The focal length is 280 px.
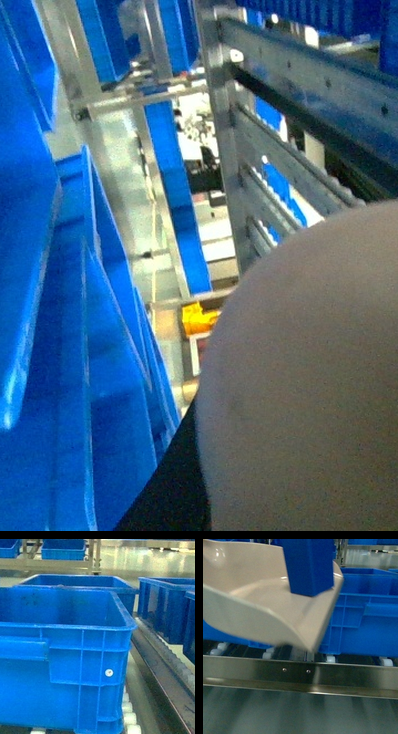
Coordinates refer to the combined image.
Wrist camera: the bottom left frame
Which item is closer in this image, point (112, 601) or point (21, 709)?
point (21, 709)

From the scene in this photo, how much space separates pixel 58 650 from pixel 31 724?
0.128 m

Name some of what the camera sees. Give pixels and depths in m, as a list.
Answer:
- large blue crate (20,661): 0.355 m

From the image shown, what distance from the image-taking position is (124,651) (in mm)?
355

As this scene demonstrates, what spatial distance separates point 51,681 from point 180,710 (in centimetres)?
22.8

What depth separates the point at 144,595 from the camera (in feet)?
3.600

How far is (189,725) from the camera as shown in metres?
0.421

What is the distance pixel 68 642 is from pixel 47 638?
27mm

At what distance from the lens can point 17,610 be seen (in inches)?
30.07

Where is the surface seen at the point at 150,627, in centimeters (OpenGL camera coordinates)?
(18.9, 3.1, -104.7)

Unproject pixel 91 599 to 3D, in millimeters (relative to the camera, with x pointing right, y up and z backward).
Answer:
(-19, 98, -765)

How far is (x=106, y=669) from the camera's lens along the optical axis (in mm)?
361

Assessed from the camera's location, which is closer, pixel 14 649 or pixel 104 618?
pixel 14 649

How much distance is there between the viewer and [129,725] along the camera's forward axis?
427 millimetres

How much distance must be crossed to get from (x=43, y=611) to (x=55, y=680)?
439 millimetres

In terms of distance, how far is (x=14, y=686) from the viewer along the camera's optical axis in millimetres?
369

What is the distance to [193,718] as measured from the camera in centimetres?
43.9

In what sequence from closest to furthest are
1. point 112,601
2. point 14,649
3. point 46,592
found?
1. point 14,649
2. point 112,601
3. point 46,592
